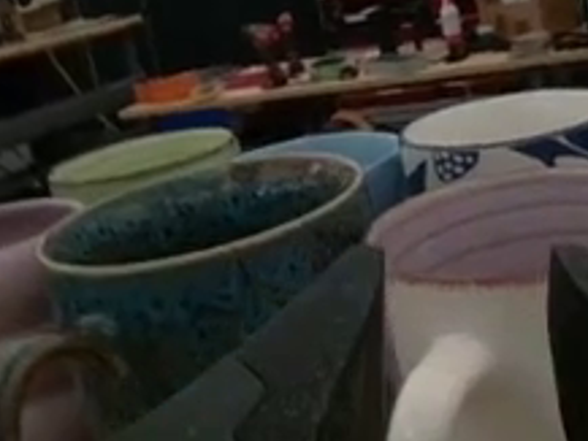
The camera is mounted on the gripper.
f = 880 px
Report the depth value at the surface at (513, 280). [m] around 0.201 m
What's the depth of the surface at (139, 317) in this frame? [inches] around 9.5 in
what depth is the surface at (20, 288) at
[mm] around 299 mm
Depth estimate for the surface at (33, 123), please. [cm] around 377.7 cm
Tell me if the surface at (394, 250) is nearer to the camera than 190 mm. no
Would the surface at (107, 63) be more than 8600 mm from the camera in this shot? no
